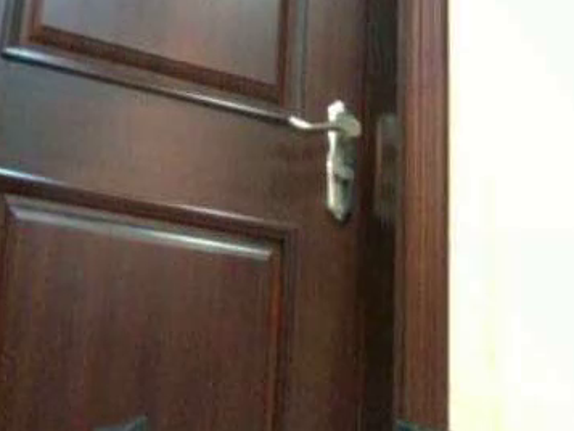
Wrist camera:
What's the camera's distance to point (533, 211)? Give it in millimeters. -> 849
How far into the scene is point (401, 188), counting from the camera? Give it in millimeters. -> 796
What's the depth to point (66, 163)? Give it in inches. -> 28.4
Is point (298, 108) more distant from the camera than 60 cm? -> Yes.
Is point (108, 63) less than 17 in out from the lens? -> No.
